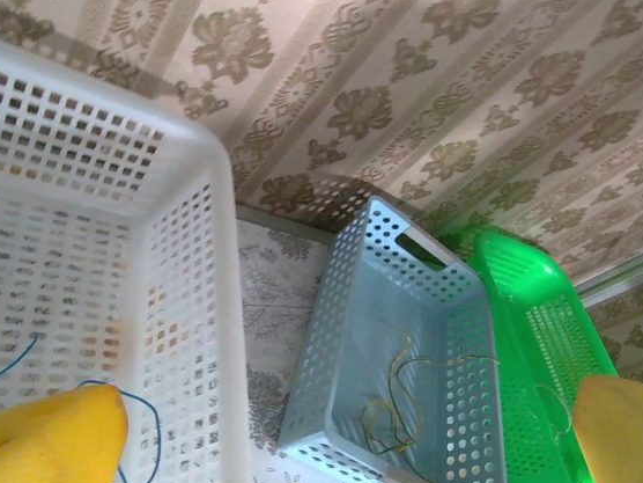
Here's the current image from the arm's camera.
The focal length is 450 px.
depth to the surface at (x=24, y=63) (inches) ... 12
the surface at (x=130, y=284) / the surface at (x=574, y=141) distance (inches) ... 20
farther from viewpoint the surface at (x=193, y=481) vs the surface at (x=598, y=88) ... surface at (x=598, y=88)
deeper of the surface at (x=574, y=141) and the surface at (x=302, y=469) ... surface at (x=574, y=141)
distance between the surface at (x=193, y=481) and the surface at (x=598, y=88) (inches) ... 20
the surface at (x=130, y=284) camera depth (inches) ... 15
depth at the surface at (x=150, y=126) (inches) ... 14
